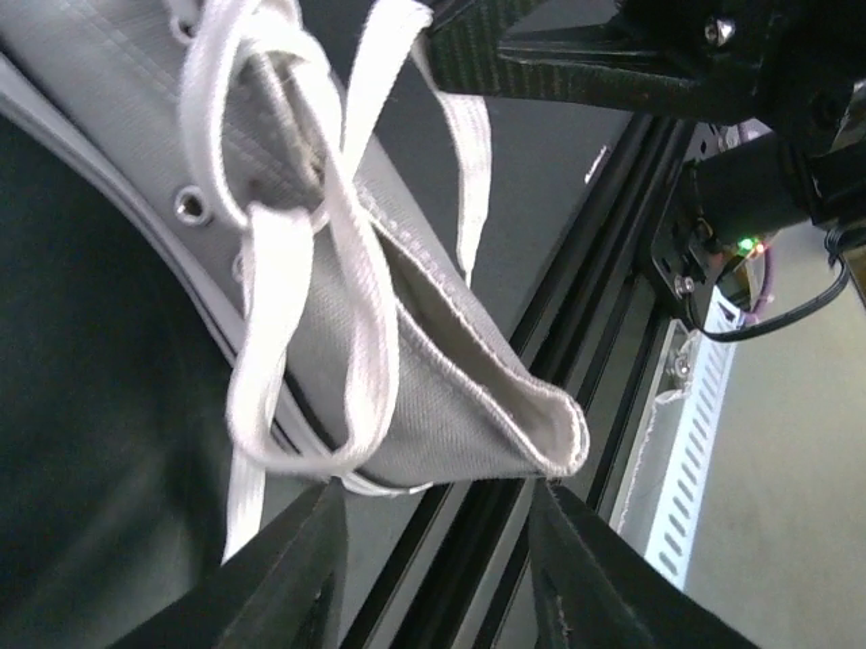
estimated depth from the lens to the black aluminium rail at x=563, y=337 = 0.255 meters
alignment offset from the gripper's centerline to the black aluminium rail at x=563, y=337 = right by 0.059 meters and down by 0.043 meters
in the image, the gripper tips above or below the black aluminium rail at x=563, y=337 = below
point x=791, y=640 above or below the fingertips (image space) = below
